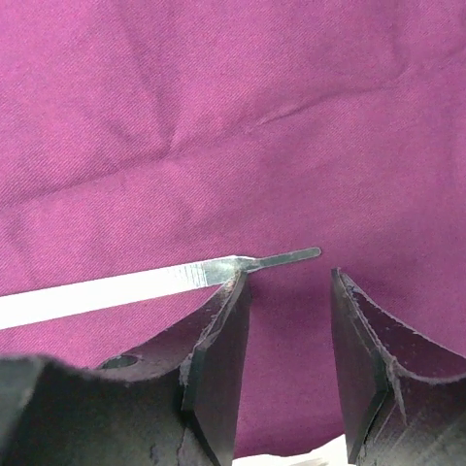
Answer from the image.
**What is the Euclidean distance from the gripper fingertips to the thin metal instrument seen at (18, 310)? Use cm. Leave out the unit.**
9.3

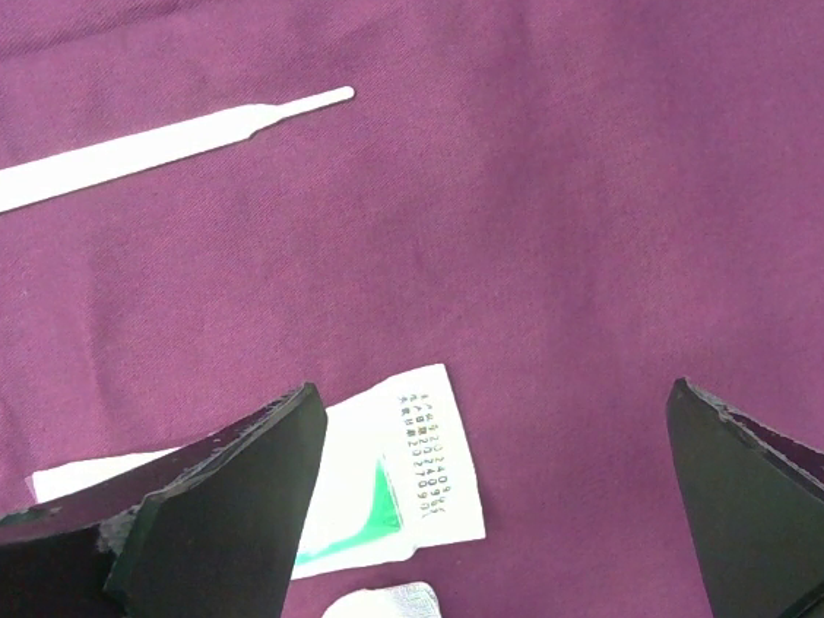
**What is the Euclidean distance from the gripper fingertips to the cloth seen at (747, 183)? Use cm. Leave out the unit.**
12.7

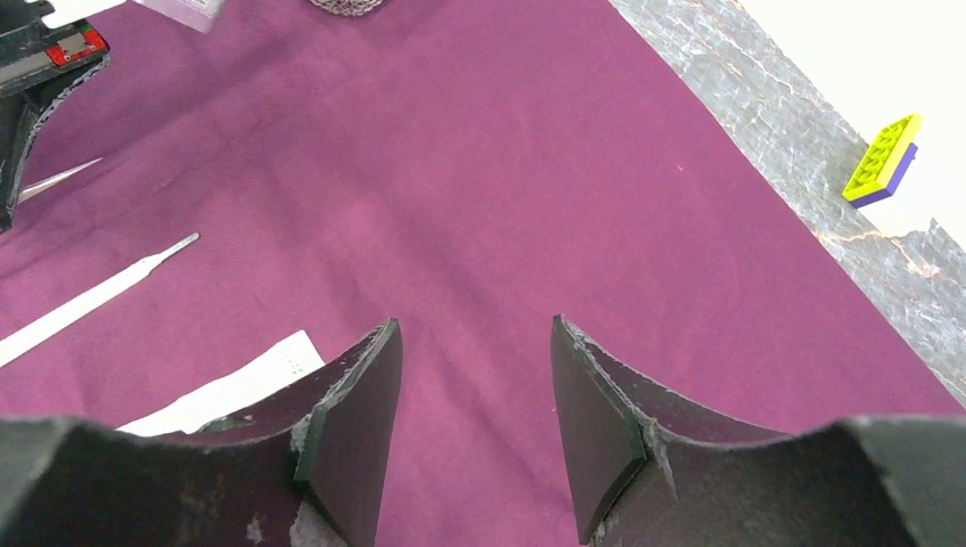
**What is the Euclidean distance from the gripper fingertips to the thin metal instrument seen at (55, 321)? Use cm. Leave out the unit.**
25.6

